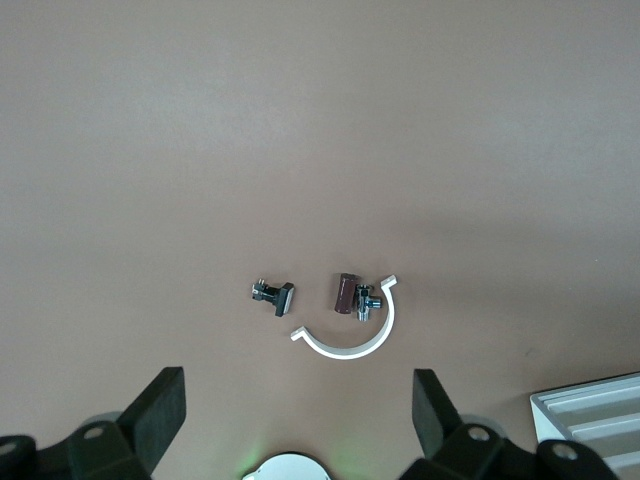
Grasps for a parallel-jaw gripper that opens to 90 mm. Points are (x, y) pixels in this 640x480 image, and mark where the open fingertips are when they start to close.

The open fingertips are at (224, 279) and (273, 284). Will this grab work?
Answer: No

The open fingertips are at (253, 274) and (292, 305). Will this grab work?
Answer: No

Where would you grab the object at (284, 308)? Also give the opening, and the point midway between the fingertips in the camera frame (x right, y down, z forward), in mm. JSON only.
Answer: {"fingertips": [[278, 321], [279, 273]], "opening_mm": 84, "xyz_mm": [-73, 89, 643]}

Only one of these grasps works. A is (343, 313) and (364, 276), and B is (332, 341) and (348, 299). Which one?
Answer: A

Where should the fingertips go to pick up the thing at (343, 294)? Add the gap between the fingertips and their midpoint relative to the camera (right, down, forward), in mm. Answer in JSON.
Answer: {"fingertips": [[344, 318], [365, 275]], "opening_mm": 81, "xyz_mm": [52, 87, 638]}

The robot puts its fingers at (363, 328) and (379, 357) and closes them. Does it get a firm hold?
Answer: Yes

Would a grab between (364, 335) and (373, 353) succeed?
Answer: Yes

